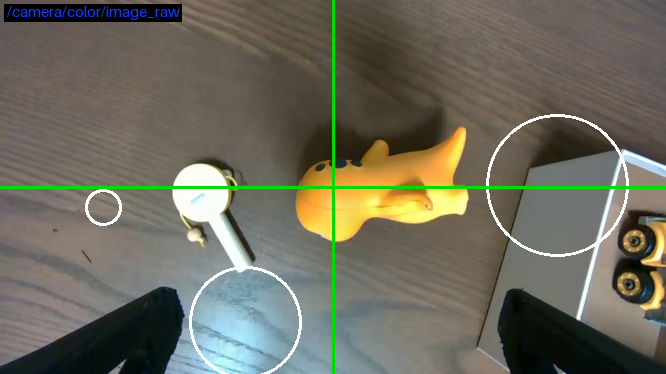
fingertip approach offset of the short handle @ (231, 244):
7 inches.
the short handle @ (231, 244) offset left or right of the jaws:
4 inches left.
